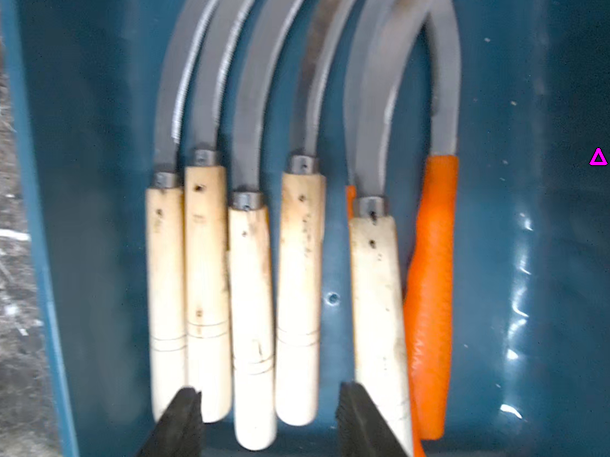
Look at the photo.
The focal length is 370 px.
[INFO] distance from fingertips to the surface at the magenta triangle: 171 mm.
